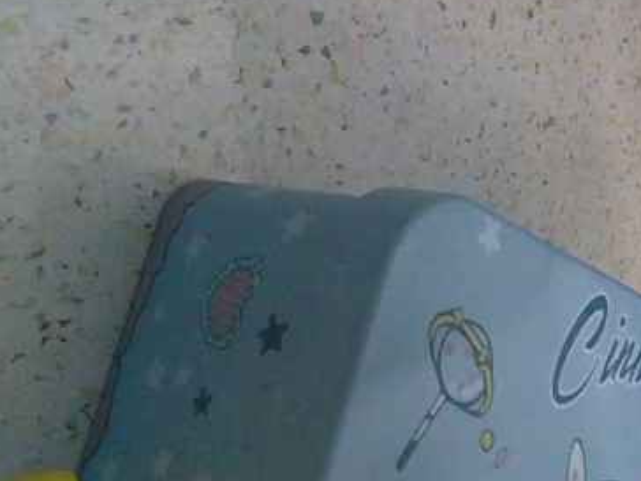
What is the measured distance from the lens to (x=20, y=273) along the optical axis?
0.138 m

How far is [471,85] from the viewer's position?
0.707 feet

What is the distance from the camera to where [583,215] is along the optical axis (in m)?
0.267

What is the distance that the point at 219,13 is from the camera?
0.158 m

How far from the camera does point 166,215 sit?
0.502 feet

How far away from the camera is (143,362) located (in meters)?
0.141

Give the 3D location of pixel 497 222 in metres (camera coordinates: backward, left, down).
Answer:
(-0.109, -0.028, -0.003)

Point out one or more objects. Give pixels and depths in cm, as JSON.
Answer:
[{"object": "box", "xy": [370, 416], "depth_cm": 9.6}]

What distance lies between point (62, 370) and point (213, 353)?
0.043 m

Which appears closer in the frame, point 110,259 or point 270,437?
point 270,437

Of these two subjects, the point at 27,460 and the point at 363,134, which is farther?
the point at 363,134

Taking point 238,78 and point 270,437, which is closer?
point 270,437

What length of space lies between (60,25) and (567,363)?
0.119 meters

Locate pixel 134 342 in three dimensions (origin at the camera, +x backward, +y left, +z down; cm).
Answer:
(-14.7, 3.9, 2.2)

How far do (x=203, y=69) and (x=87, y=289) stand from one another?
2.17 inches

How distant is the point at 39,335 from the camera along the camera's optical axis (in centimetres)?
14.2

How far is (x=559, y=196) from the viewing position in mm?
254
